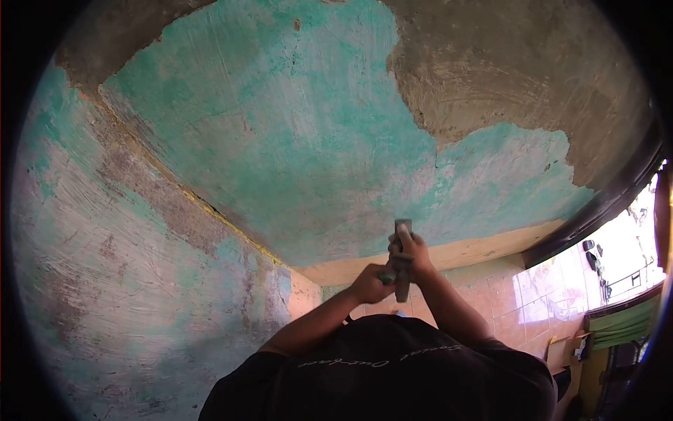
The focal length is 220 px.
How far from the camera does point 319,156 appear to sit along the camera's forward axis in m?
0.322

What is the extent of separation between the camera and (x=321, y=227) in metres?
0.554

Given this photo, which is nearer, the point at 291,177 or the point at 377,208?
the point at 291,177

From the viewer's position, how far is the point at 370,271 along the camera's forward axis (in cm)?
42.5

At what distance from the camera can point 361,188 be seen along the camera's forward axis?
412mm

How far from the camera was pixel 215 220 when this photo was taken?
429mm

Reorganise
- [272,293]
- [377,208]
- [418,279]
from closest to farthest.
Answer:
[418,279] → [377,208] → [272,293]

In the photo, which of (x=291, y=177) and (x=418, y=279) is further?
(x=418, y=279)

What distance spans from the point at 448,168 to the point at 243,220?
45.7 cm

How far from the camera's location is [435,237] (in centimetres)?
68.6

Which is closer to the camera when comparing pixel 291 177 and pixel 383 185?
pixel 291 177

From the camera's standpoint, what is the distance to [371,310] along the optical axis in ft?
4.197

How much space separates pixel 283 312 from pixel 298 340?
436mm

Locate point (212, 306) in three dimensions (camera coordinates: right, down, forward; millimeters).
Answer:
(-274, 186, 370)

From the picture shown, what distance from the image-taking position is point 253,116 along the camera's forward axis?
0.239 meters

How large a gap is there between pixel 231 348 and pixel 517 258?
1.795 m

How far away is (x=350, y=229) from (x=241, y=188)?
12.12 inches

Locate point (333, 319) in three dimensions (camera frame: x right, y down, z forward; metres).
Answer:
(-0.015, 0.188, 0.370)

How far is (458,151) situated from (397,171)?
116mm

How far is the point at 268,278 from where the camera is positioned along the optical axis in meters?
0.665

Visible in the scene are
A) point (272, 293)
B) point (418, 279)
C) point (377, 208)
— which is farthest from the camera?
point (272, 293)

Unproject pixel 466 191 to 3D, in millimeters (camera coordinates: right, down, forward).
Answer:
(292, -64, 441)

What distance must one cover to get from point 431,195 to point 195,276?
1.720 ft
